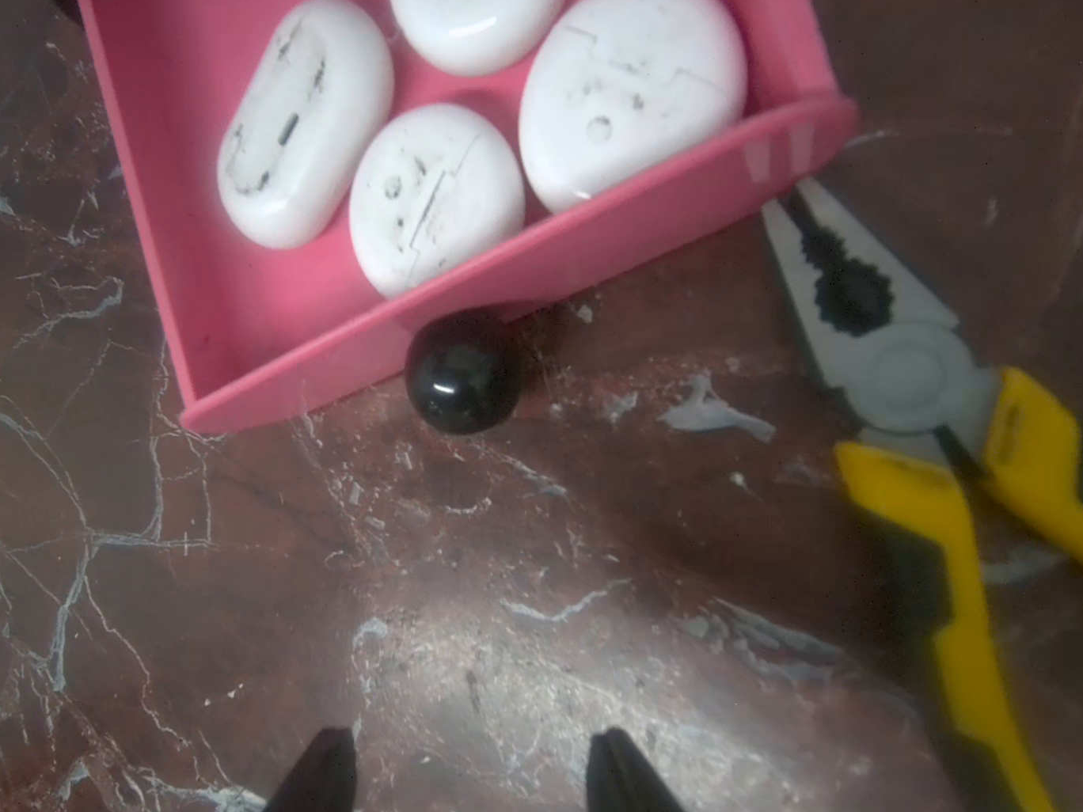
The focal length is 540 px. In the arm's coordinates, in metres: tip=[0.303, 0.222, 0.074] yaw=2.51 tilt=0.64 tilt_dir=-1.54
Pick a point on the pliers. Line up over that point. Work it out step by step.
Pliers: at (906, 378)
Spot straight below the gripper: (563, 645)
Offset right in the image: about 0.074 m
Offset up in the image: about 0.064 m
Image right, in the arm's axes = (cos(yaw), sin(yaw)) = (cos(2.51), sin(2.51)) = (-0.807, 0.590)
Image up, in the arm's axes = (-sin(yaw), cos(yaw)) = (-0.590, -0.807)
Move = offset right * image right + offset up * image up = 0.074 * (-0.807, 0.590) + 0.064 * (-0.590, -0.807) = (-0.097, -0.008) m
Goal = tip + move = (0.303, 0.222) + (-0.097, -0.008) = (0.206, 0.214) m
Distance to move = sqrt((-0.097)^2 + (-0.008)^2) = 0.097 m
Lined up already (within 0.02 m)? 0.097 >= 0.02, so no
